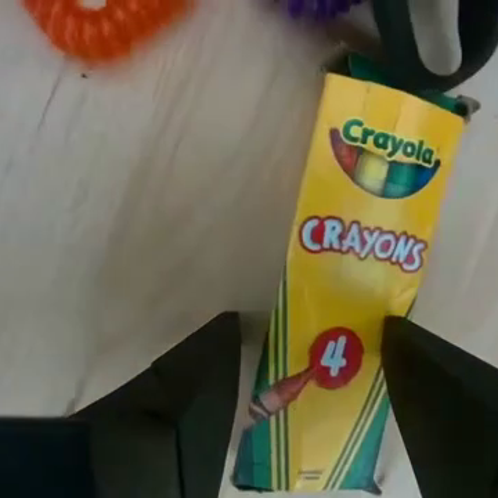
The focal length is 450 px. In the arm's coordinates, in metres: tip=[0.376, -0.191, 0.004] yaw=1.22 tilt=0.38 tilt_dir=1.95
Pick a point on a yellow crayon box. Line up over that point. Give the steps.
Yellow crayon box: pixel (353, 277)
Spot straight below the gripper: (307, 337)
Gap right in the picture ≈ 0.007 m
Gap up in the picture ≈ 0.016 m
Picture right, in the arm's axes = (cos(yaw), sin(yaw)) = (cos(1.22), sin(1.22)) = (0.344, 0.939)
Picture up, in the arm's axes = (-sin(yaw), cos(yaw)) = (-0.939, 0.344)
Move = gap right · picture right + gap up · picture up = 0.007 · (0.344, 0.939) + 0.016 · (-0.939, 0.344) = (-0.013, 0.012) m
Goal = tip + move = (0.376, -0.191) + (-0.013, 0.012) = (0.363, -0.179) m
Length of the move = √((-0.013)² + 0.012²) = 0.018 m
Lined up to begin with (within 0.02 m)? 0.018 < 0.02, so yes
